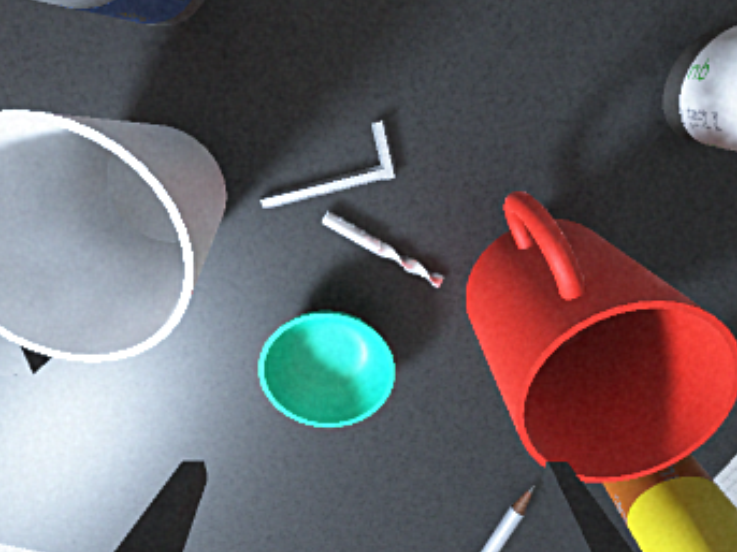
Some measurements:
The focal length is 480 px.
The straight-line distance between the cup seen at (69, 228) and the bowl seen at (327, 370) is 16cm.
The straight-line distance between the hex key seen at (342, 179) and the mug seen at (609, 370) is 18cm.
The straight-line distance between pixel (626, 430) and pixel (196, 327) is 25cm.
